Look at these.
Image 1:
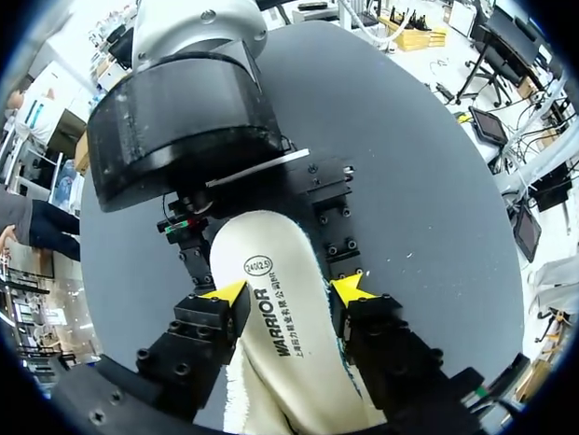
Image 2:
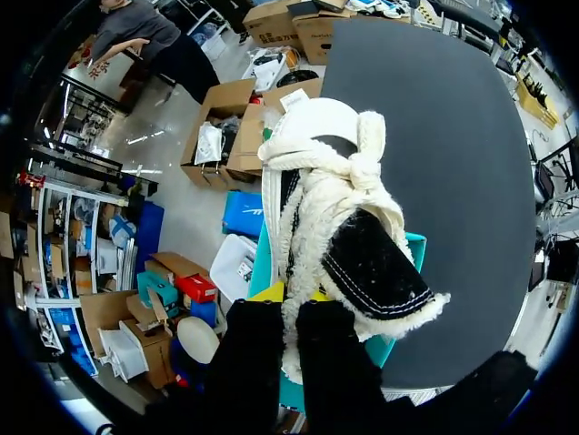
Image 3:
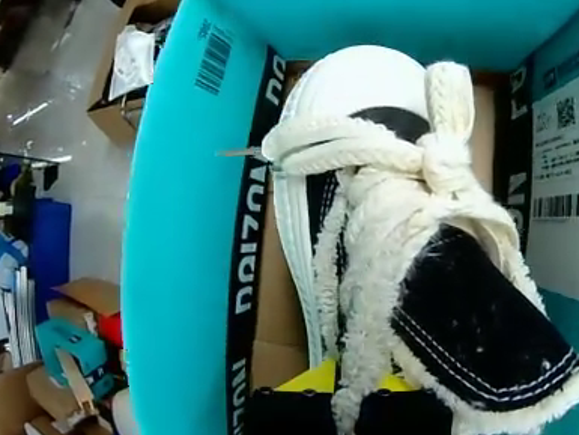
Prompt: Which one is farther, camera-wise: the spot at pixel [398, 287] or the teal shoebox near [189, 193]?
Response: the teal shoebox near [189, 193]

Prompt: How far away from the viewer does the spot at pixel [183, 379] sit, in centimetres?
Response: about 16.7 cm

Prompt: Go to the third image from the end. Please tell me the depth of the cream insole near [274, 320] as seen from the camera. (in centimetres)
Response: about 10.1 cm

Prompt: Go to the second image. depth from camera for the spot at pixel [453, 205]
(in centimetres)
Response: about 28.8 cm

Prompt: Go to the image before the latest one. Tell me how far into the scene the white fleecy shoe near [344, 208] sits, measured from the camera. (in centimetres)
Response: about 9.3 cm

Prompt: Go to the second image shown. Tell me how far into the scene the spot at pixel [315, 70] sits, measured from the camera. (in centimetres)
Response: about 124.1 cm

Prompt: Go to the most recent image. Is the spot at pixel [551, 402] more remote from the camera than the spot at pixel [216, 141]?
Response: no

